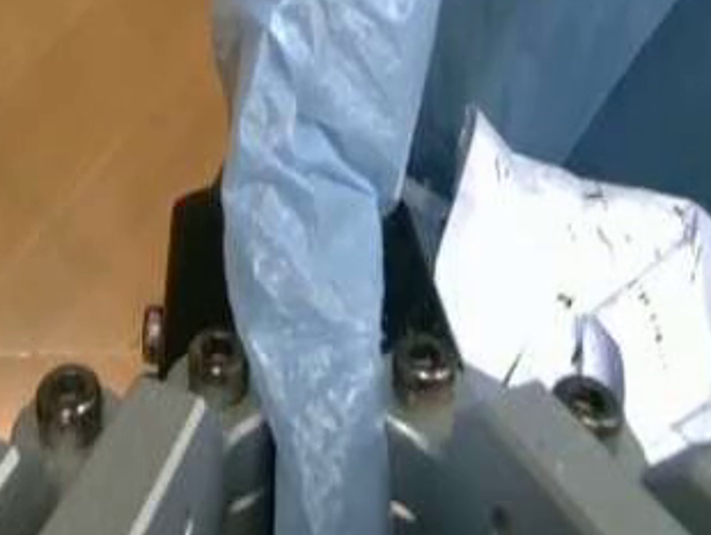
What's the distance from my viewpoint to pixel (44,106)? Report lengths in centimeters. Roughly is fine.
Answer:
85 cm
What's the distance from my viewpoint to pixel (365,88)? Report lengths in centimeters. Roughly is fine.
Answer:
10 cm
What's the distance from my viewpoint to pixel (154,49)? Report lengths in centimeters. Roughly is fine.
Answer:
91 cm
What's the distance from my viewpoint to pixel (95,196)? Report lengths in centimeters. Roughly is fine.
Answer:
84 cm
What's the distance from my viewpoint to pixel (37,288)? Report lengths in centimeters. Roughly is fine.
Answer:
79 cm
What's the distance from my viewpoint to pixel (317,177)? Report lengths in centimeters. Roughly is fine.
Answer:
10 cm
